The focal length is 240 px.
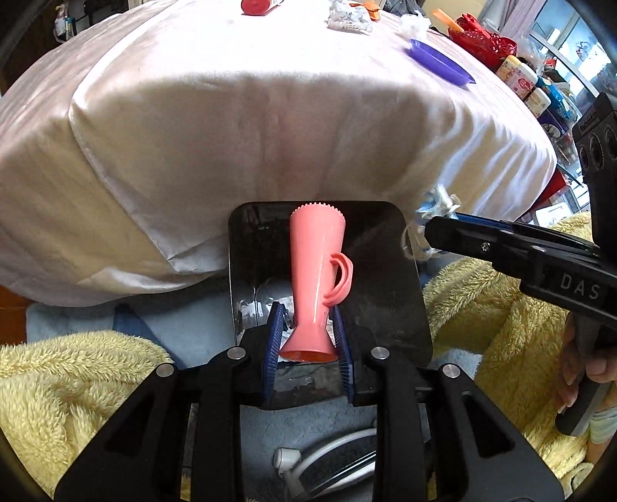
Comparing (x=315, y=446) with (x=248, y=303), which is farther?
(x=315, y=446)

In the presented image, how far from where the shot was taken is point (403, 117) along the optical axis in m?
0.131

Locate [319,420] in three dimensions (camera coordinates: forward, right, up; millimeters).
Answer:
(359, 19, -318)

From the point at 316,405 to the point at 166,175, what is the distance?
0.426m

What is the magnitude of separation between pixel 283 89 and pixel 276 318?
113 millimetres

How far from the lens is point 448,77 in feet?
0.472

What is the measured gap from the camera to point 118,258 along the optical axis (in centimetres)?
19.0

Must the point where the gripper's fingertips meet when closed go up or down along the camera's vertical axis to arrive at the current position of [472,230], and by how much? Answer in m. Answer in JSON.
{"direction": "up", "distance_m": 0.044}

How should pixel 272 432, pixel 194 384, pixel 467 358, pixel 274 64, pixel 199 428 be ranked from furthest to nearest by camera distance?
pixel 467 358 > pixel 272 432 > pixel 274 64 > pixel 194 384 > pixel 199 428

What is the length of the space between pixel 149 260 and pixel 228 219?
0.103 meters

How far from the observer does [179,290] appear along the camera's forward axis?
385mm

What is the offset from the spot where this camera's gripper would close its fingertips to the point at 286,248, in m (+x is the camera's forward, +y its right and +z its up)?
(0.092, -0.021, 0.036)

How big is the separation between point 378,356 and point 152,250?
22.4 centimetres

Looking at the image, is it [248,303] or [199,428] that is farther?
[248,303]

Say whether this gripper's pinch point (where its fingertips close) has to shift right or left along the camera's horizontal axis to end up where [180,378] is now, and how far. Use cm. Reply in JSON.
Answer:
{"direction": "left", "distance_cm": 4.4}

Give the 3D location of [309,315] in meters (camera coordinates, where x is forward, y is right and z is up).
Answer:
(0.112, 0.000, -0.032)

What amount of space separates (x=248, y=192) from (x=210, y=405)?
0.560 ft

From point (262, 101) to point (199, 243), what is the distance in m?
0.170

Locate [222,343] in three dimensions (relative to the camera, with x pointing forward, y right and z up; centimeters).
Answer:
(37.6, -15.4, -16.7)

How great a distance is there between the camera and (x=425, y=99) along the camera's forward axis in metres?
0.120

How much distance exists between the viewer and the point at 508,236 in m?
0.080

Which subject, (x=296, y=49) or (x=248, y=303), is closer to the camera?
(x=296, y=49)

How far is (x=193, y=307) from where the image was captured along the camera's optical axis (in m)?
0.382

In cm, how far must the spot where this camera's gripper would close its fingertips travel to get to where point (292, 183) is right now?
11.0

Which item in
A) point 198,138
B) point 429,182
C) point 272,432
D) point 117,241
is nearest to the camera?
point 198,138

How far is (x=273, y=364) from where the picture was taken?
80 millimetres

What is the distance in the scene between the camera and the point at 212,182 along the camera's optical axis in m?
0.159
